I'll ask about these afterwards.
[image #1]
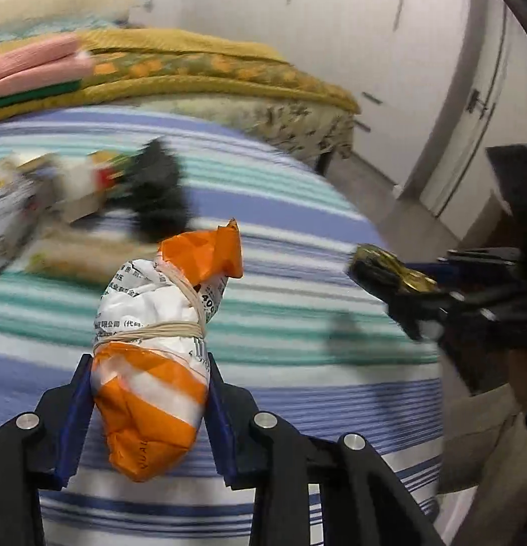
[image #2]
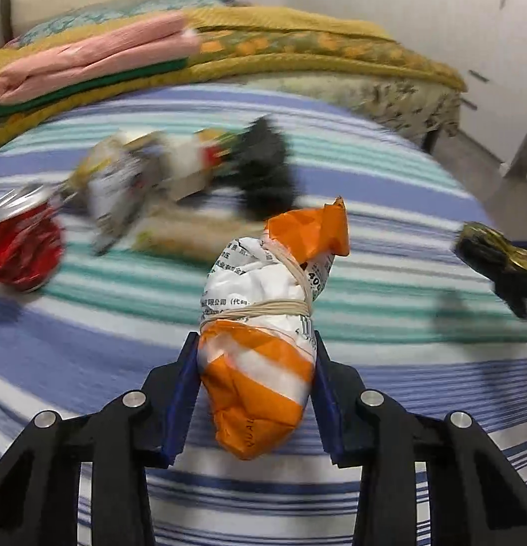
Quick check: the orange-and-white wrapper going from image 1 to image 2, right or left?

right

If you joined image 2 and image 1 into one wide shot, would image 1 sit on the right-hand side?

yes

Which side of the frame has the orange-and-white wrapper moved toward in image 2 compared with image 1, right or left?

right

